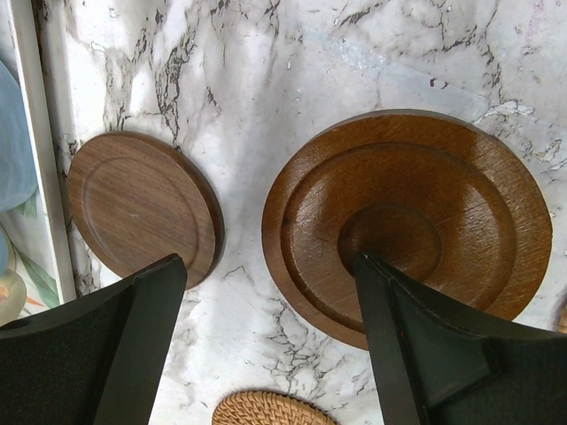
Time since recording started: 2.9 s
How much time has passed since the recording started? 2.9 s
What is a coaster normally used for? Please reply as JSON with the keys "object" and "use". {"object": "coaster", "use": "holding a cup or glass to protect the surface beneath"}
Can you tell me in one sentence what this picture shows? Two round brown wooden pieces lie on a white and grey marble-patterned surface, with the dark gripper fingers at the bottom, parts of woven items at the edges and a tray on the left.
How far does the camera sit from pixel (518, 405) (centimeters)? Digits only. 5
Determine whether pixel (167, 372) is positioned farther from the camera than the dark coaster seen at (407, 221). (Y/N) Y
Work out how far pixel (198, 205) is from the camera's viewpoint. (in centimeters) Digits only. 16
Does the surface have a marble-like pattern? Yes, it does.
